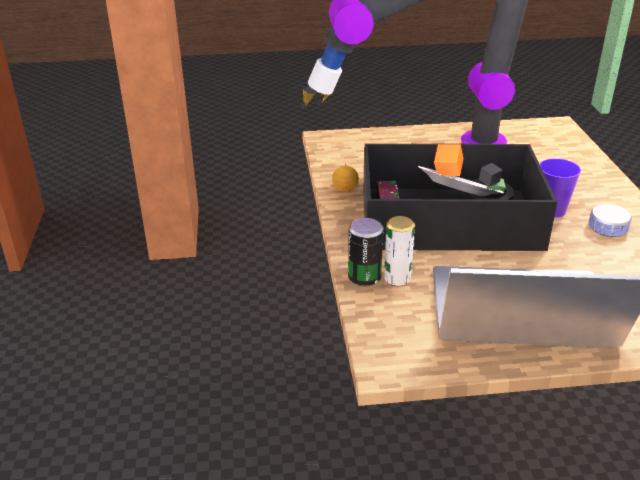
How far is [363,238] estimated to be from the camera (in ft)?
4.511

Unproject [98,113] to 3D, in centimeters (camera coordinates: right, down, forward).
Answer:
(-121.3, -69.3, 402.3)

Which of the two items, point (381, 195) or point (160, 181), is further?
point (160, 181)

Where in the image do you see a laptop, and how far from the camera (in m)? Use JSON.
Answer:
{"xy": [535, 306], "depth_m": 1.206}

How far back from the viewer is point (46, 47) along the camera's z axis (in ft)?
15.252

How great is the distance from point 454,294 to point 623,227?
576mm

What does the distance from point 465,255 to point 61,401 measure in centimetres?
138.3

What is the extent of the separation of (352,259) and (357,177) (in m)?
0.364

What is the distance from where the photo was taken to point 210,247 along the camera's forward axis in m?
2.928

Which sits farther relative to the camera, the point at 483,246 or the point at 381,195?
the point at 381,195

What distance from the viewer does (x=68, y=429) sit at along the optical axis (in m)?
2.148

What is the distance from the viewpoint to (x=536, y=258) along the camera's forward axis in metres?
1.516

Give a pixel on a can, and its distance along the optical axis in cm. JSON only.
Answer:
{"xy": [365, 251], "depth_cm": 139.1}

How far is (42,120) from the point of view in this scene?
155.62 inches

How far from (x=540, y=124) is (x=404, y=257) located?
87.3 cm

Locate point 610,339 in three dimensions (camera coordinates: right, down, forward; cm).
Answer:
(50.0, 17.1, 126.5)

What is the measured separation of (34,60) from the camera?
4.686m

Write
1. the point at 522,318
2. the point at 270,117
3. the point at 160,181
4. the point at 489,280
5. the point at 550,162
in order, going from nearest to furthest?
1. the point at 489,280
2. the point at 522,318
3. the point at 550,162
4. the point at 160,181
5. the point at 270,117

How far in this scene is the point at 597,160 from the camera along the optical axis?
1872mm
